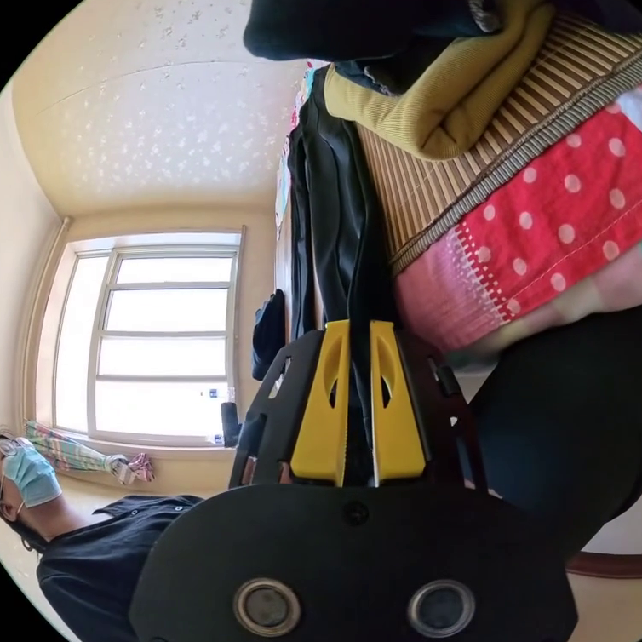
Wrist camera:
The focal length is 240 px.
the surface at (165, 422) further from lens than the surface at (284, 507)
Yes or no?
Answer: Yes
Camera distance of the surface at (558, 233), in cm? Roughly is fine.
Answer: 7 cm
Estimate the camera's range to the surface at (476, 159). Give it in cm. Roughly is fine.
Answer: 10 cm
